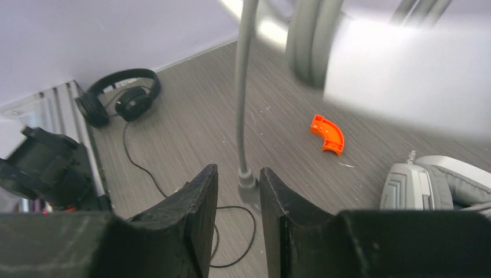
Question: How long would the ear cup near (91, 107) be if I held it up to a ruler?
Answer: 0.069m.

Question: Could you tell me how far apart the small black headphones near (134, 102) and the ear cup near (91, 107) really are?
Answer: 0.089m.

